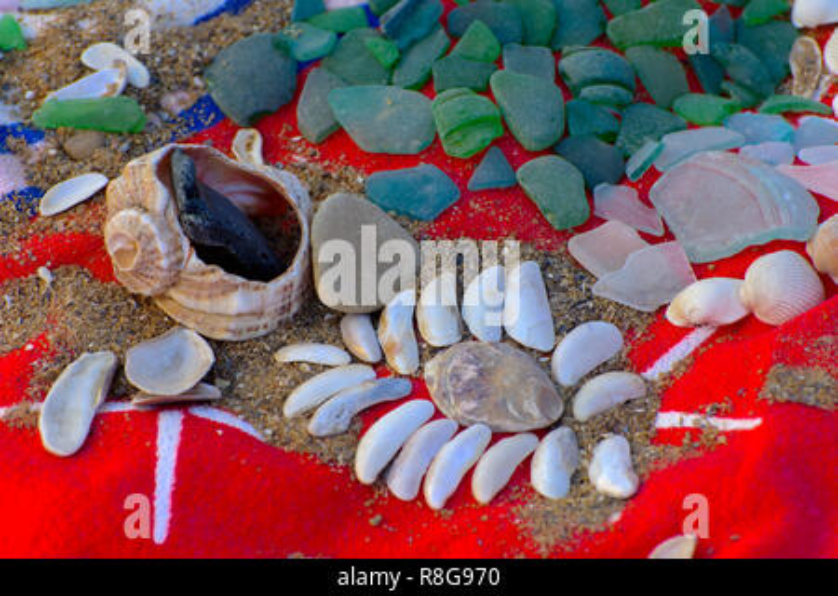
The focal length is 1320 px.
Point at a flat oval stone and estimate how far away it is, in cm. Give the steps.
Pixel: (492, 388)
Edge pixels: (425, 367), (563, 406)
Size in the image = √((563 - 425)² + (406 - 367)²) = 143 px
True size ≈ 3.9 cm
Depth = focal length × true size / size in the image = 1320 × 3.9 / 143 = 36.0 cm
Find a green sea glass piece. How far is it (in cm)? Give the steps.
Pixel: (92, 114)
Edge pixels: (34, 114), (144, 114)
Size in the image = 144 - 34 = 110 px
True size ≈ 3.6 cm
Depth = focal length × true size / size in the image = 1320 × 3.6 / 110 = 43.2 cm
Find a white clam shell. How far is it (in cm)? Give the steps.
Pixel: (75, 403)
Edge pixels: (49, 451), (103, 352)
Size in the image = √((103 - 49)² + (451 - 352)²) = 113 px
True size ≈ 3.1 cm
Depth = focal length × true size / size in the image = 1320 × 3.1 / 113 = 36.2 cm
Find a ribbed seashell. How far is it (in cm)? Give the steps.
Pixel: (175, 259)
Edge pixels: (108, 185), (298, 306)
Size in the image = √((298 - 108)² + (306 - 185)²) = 225 px
True size ≈ 6.5 cm
Depth = focal length × true size / size in the image = 1320 × 6.5 / 225 = 38.1 cm
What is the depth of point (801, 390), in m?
0.34
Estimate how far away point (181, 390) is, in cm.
36.2
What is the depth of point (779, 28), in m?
0.47
